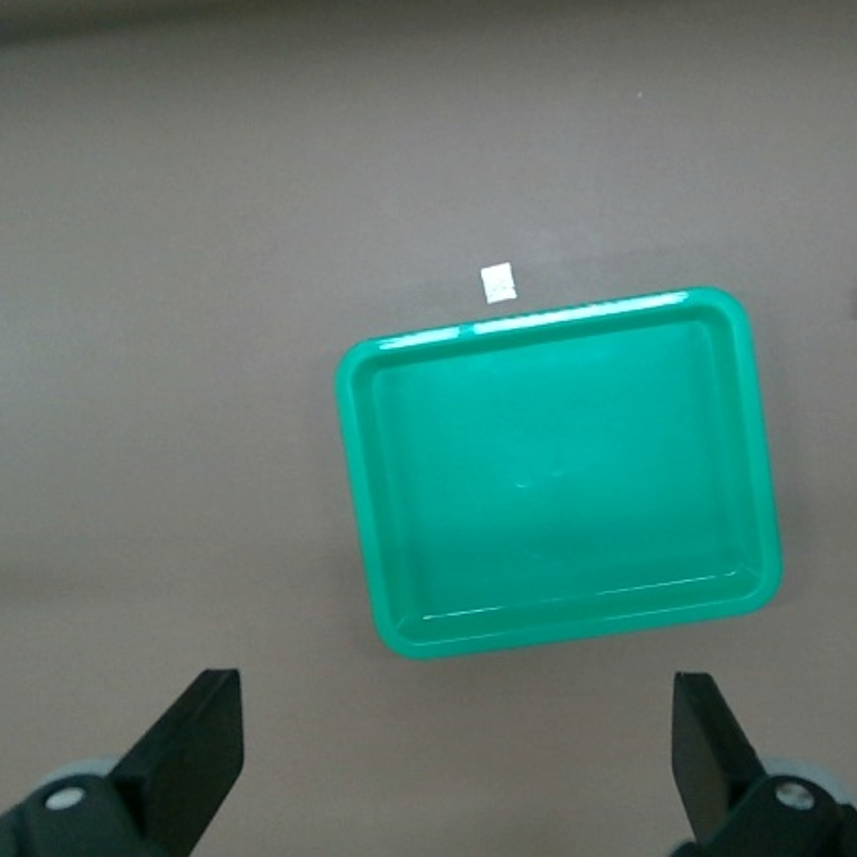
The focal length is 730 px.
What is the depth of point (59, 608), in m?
0.646
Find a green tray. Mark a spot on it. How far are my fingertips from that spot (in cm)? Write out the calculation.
Where the fingertips would meet: at (460, 688), depth ≈ 16.4 cm
Green tray: at (561, 480), depth ≈ 61.7 cm
Forward = object depth − fingertip depth = 61.7 − 16.4 = 45.3 cm
Right of the fingertips ≈ 5.7 cm
Down from the fingertips ≈ -0.5 cm
Straight-line distance = √(forward² + right² + down²) = √(45.3² + 5.7² + (-0.5)²) = 45.7 cm
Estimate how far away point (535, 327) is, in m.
0.585
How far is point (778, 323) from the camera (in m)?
0.600
